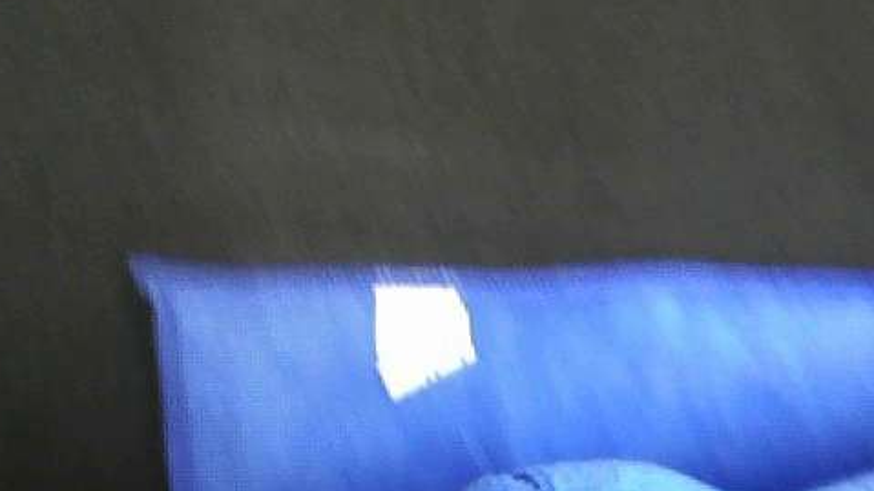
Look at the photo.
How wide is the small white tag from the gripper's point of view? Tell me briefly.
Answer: The small white tag: about 0.03m.
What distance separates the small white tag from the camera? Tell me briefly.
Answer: Close to 0.25m.
